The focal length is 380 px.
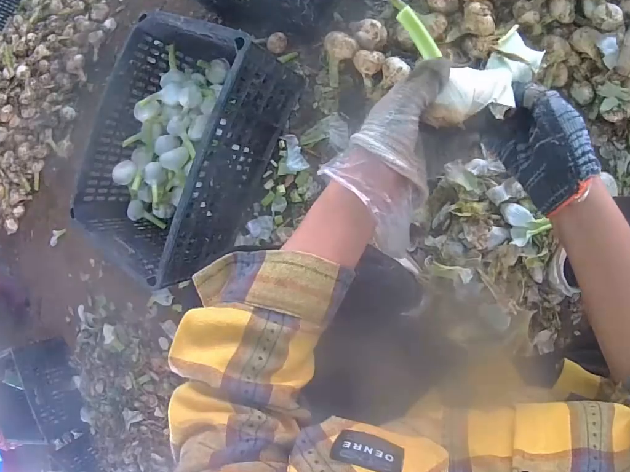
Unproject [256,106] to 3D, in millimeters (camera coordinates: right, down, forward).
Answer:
(-106, -223, 629)

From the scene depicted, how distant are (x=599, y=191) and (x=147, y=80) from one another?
2.565 feet

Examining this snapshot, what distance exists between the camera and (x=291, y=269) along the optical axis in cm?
28.2

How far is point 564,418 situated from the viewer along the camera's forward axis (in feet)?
0.67

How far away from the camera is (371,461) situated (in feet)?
0.69

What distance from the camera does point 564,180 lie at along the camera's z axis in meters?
0.23

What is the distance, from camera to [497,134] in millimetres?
298

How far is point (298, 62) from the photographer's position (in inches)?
28.23

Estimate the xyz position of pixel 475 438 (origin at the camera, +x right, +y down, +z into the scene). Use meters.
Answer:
(0.108, 0.143, 0.221)

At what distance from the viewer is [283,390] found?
0.857 ft

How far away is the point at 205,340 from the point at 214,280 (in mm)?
65

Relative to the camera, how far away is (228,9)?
0.72 meters

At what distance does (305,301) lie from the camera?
11.05 inches

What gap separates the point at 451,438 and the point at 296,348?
0.437 ft

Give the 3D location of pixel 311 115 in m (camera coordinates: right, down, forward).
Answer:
(-0.012, -0.234, 0.715)

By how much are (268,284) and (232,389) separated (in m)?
0.08

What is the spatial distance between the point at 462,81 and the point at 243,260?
228 mm

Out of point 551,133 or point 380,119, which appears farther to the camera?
point 380,119

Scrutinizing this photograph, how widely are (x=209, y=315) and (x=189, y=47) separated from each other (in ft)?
2.24
